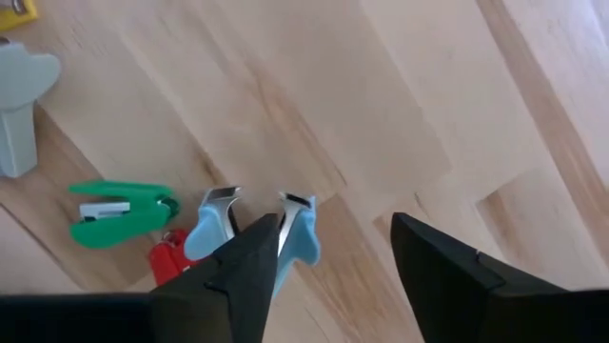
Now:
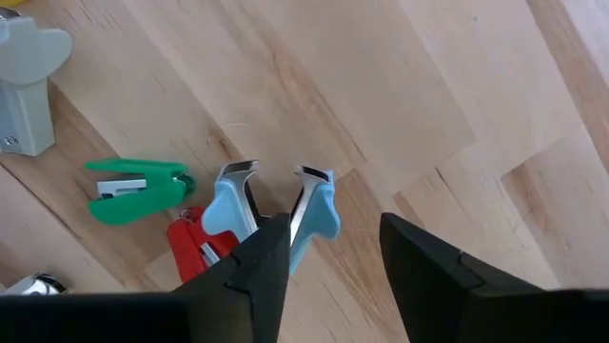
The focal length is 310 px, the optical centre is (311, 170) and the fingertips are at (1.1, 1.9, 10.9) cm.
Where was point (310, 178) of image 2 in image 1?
[292, 205]
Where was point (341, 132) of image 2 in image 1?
[323, 159]
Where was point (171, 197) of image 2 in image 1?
[155, 221]
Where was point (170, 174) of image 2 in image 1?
[155, 198]
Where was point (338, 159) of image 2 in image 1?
[320, 185]
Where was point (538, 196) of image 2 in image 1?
[510, 221]
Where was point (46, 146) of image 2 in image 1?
[28, 167]
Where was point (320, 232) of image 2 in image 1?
[301, 257]
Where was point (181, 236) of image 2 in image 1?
[163, 259]
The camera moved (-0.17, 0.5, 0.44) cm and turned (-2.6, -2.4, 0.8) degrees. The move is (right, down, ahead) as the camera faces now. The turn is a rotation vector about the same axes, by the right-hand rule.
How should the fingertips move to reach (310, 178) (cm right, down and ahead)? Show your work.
In image 1: (292, 205)
Lens distortion: small
Corrected for the turn = (292, 205) rotated by (2.6, 2.4, -0.8) degrees = (305, 191)
Shift in y = 191 - 178 = 13 px
Pixels from centre = 191 - 170 = 21 px
Depth = (focal length × move down - pixels from centre × move ahead) / shift = (310 × 0.5 - 21 × 0.44) / 13 = (155 - 9.24) / 13 = 145.76 / 13 = 11.2 cm
Right of the camera = (x - centre x) × depth / focal length = (310 - 311) × 11.2 / 310 = 0.0 cm
Down from the camera = (y - centre y) × depth / focal length = (178 - 170) × 11.2 / 310 = 0.3 cm
Offset = (right, down, depth) - fingertips = (0.0, 0.3, 11.2) - (1.1, 1.9, 10.9) = (-1.1, -1.6, 0.3) cm
Is that point where the fingertips would close? maybe
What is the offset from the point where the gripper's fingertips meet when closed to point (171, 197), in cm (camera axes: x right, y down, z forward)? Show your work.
In image 1: (155, 221)
Lens distortion: small
Corrected for the turn = (155, 221) rotated by (2.6, 2.4, -0.8) degrees = (172, 208)
Shift in y = 208 - 197 = 11 px
Pixels from centre = 208 - 170 = 38 px
Depth = (focal length × move down - pixels from centre × move ahead) / shift = (310 × 0.5 - 38 × 0.44) / 11 = (155 - 16.72) / 11 = 138.28 / 11 = 12.6 cm
Right of the camera = (x - centre x) × depth / focal length = (171 - 311) × 12.6 / 310 = -5.7 cm
Down from the camera = (y - centre y) × depth / focal length = (197 - 170) × 12.6 / 310 = 1.1 cm
Offset = (right, down, depth) - fingertips = (-5.7, 1.1, 12.6) - (1.1, 1.9, 10.9) = (-6.8, -0.8, 1.7) cm
Is that point where the fingertips would close? no
